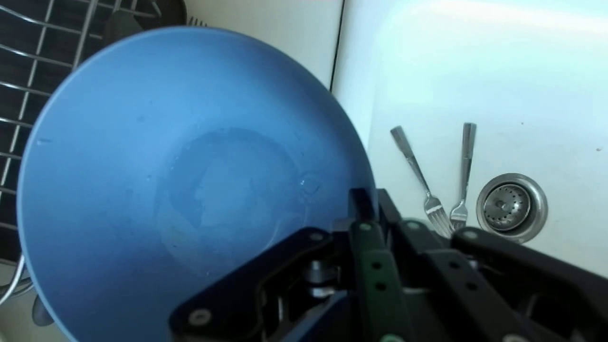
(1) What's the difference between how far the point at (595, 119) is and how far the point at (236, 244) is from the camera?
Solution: roughly 322 millimetres
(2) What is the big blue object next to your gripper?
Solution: It is a bowl.
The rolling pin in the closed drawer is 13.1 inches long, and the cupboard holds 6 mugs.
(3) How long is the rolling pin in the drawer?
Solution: 13.1 inches
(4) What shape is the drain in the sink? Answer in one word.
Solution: Round
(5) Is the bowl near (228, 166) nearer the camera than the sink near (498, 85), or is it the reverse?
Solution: the bowl
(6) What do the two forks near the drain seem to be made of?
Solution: They seem to be made of metal.
